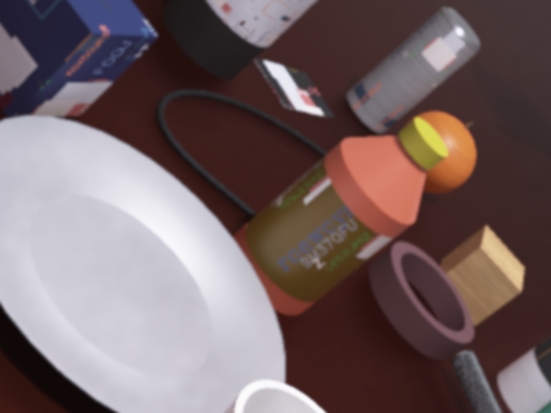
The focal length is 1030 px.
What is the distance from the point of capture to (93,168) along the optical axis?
59.3 cm

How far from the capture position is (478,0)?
6.431 ft

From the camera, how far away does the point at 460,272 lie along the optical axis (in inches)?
34.46

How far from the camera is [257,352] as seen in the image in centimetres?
58.7

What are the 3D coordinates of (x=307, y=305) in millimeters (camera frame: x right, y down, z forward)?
(21, 64, 668)

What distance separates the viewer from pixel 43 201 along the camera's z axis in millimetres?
551

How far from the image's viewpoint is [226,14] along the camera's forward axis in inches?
31.19

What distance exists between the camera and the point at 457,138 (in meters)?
0.963

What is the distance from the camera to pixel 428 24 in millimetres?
967

